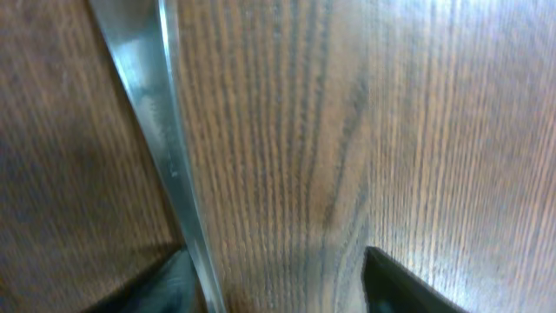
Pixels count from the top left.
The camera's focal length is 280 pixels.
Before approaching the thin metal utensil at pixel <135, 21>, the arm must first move 3.8 cm left and 7.3 cm up.
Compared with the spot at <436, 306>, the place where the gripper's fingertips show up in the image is higher.
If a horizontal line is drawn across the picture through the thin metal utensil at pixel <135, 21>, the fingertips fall below it.
